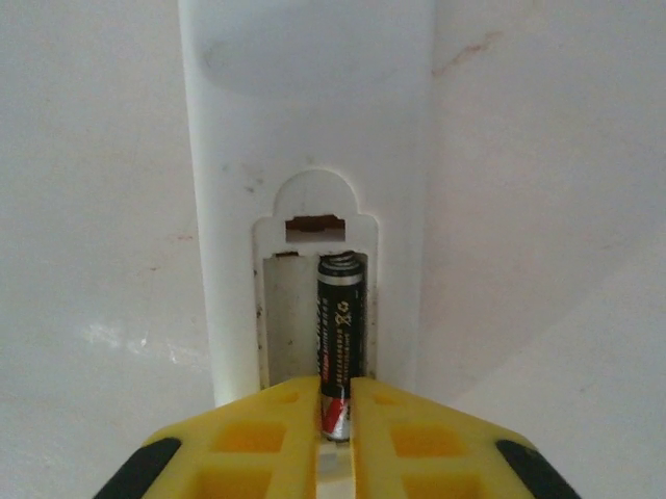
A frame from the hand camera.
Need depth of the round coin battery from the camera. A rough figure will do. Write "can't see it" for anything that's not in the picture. can't see it
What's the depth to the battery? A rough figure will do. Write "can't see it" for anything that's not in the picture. 88 mm.
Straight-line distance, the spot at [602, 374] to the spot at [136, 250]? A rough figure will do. 131 mm.
